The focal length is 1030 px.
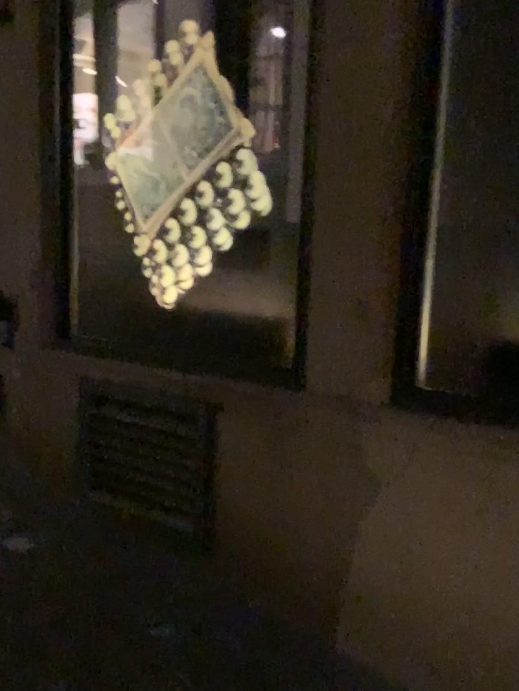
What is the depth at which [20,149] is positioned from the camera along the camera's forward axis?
148 inches

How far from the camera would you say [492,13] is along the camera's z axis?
237 centimetres

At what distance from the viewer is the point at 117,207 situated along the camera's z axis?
10.9 feet

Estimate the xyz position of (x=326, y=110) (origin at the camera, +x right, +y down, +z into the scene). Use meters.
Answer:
(0.17, -0.58, 2.60)

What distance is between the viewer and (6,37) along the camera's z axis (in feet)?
12.5

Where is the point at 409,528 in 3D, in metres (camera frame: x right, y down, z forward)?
(0.36, 0.44, 2.45)

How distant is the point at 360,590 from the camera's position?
101 inches

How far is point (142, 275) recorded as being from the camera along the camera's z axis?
3261 mm

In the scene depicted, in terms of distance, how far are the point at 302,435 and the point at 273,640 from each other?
0.54 meters

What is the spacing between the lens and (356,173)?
101 inches

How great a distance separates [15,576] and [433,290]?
1.41 m

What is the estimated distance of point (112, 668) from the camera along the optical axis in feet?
7.95

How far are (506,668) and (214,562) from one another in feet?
3.25

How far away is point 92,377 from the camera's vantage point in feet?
11.0

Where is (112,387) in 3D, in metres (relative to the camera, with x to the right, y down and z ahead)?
(-0.47, 0.13, 3.28)
